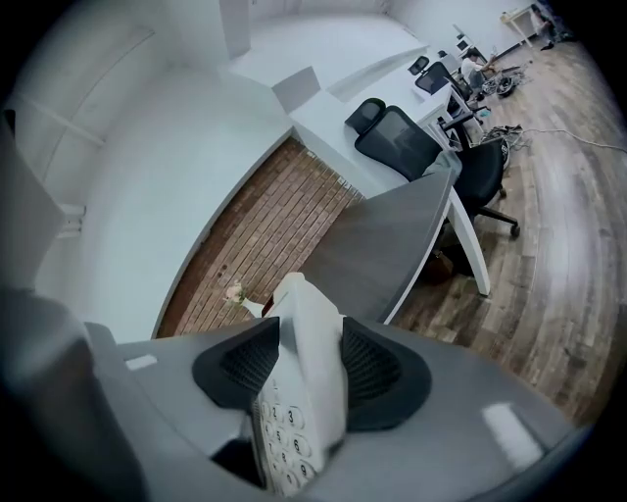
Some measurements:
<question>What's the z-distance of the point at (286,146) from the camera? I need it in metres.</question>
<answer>The depth is 1.038 metres.</answer>
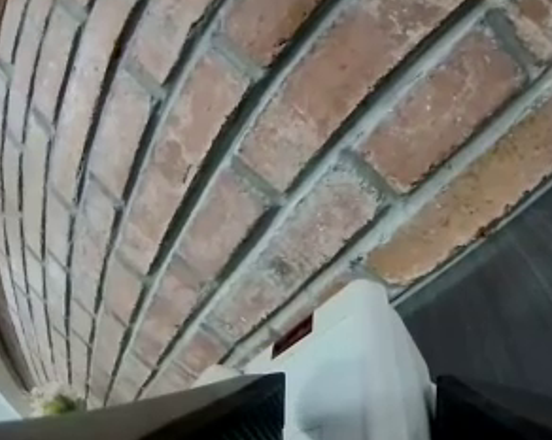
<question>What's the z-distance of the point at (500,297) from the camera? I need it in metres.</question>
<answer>The depth is 0.123 metres.</answer>
